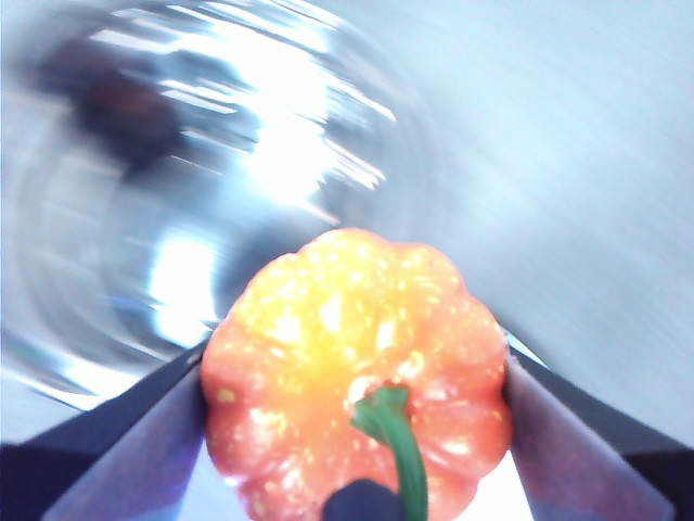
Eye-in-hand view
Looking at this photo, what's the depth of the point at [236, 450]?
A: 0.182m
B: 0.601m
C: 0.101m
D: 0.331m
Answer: C
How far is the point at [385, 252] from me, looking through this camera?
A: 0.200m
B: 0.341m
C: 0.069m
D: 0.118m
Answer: D
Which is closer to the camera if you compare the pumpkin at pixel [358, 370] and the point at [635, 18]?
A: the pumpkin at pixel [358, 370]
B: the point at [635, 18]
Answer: A
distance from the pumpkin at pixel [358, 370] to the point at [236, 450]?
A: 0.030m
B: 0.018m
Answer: A
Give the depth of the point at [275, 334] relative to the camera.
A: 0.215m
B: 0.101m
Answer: B
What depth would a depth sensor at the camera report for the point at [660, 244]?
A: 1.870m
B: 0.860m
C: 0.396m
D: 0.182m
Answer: C
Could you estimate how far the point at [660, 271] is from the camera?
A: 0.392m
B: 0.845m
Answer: A
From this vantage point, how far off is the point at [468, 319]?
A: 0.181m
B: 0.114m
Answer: B
